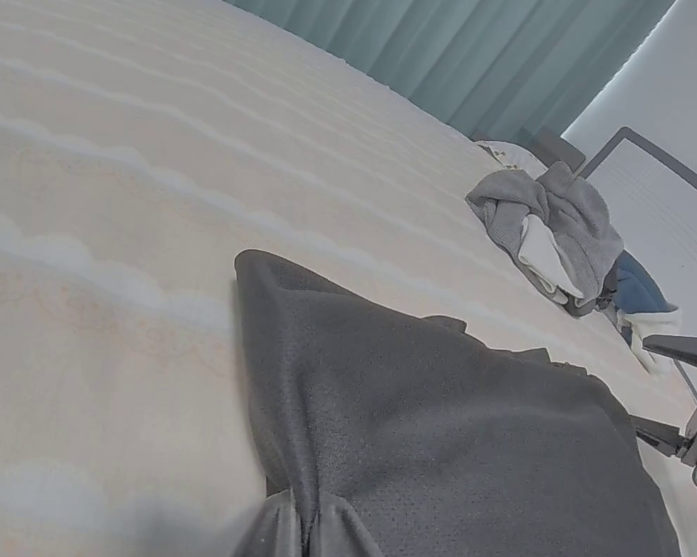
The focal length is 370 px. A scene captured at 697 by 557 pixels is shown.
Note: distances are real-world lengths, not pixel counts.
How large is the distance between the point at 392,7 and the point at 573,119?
0.98 m

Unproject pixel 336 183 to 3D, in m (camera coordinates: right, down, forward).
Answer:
(-0.009, -0.076, 0.289)

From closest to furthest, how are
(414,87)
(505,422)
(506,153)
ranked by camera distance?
1. (505,422)
2. (506,153)
3. (414,87)

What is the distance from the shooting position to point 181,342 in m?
0.12

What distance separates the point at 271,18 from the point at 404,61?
0.55 metres

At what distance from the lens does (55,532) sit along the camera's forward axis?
5.7 cm

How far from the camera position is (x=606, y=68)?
4.506 ft

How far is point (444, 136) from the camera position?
0.94 metres

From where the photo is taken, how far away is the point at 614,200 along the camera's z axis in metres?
1.20

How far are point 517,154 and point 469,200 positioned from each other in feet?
2.85

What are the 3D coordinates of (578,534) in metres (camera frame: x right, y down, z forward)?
(0.124, 0.128, 0.147)

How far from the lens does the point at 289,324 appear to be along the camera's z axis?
12.7 centimetres

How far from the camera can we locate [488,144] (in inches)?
51.97

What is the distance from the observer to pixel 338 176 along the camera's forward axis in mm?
302

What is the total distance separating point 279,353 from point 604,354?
48.8cm

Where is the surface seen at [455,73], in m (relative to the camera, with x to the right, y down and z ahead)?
(0.459, -0.859, 1.426)

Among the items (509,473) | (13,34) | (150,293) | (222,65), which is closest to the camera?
(150,293)

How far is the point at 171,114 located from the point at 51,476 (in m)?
0.23

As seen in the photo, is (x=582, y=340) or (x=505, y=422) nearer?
(x=505, y=422)

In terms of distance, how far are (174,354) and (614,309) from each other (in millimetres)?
759

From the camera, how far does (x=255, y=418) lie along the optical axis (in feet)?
0.35

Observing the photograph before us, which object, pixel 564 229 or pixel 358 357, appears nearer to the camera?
pixel 358 357

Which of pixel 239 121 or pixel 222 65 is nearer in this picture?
pixel 239 121
